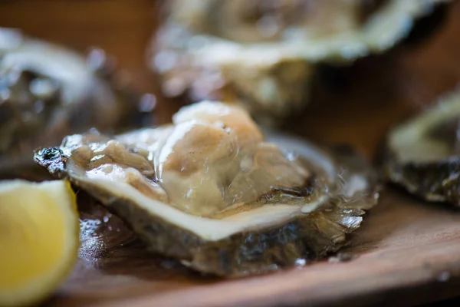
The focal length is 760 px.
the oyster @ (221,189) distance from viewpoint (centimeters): 19.2
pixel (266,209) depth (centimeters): 19.0
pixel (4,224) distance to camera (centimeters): 16.3
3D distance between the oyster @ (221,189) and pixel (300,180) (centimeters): 2.5
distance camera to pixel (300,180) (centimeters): 20.5
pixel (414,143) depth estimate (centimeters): 24.0
